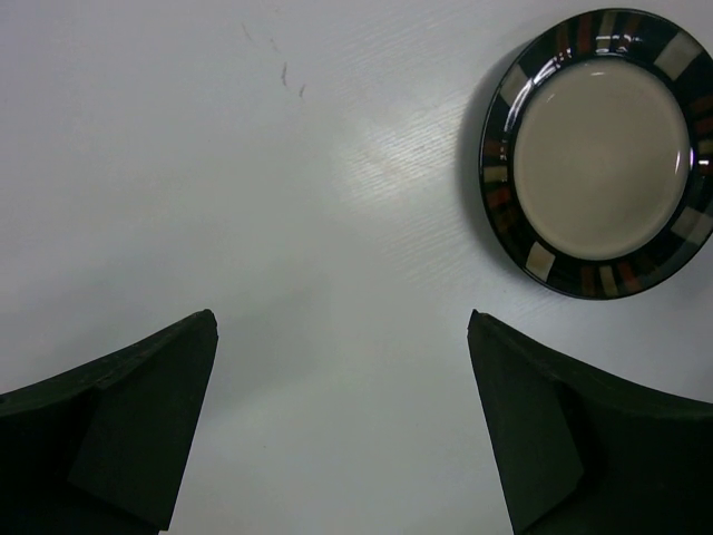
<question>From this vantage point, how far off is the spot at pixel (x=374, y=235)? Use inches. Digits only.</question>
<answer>13.6</answer>
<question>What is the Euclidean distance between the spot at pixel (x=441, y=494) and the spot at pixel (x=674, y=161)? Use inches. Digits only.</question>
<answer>13.7</answer>
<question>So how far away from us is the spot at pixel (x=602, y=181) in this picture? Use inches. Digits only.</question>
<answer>14.1</answer>
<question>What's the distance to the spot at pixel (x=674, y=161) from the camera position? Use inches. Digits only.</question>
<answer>14.3</answer>
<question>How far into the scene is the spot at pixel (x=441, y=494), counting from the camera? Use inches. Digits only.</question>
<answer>15.2</answer>
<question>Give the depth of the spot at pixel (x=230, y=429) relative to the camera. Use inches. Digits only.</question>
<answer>13.7</answer>
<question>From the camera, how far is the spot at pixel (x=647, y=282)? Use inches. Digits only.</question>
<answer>14.2</answer>
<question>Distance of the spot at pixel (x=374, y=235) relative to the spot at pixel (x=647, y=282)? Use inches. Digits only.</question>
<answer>9.2</answer>
